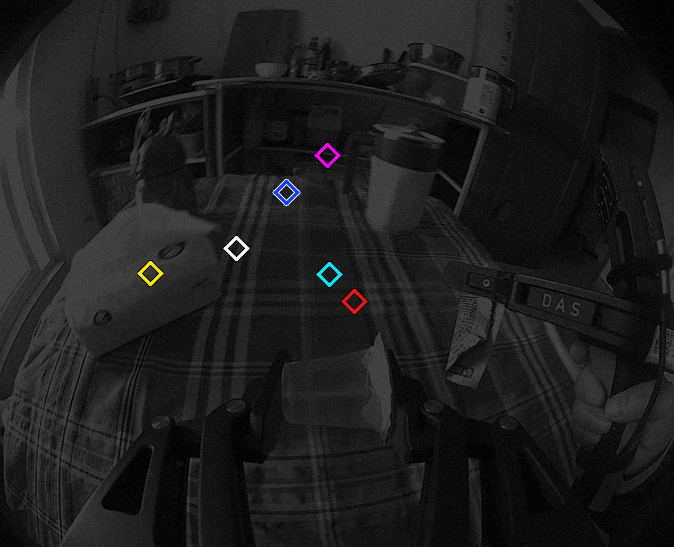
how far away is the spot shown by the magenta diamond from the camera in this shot 111.6 centimeters
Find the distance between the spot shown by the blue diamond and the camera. 37.3 centimeters
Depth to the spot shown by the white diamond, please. 26.3 centimeters
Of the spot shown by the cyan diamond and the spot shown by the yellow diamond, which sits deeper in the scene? The spot shown by the cyan diamond
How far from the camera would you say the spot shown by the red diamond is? 23.1 centimeters
